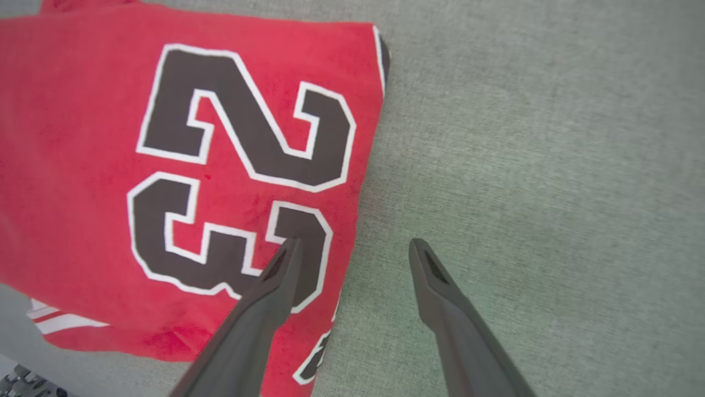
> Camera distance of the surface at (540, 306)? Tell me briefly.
12.8 cm, roughly.
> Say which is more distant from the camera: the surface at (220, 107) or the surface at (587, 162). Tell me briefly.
The surface at (587, 162), I'd say.
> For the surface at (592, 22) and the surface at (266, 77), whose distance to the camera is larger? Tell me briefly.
Looks like the surface at (592, 22).
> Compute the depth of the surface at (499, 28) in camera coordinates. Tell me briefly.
Looks like 13.4 cm.
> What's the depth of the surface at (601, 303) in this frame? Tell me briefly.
Around 12.5 cm.
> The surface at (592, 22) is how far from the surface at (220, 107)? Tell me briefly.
Best guess: 18.4 cm.
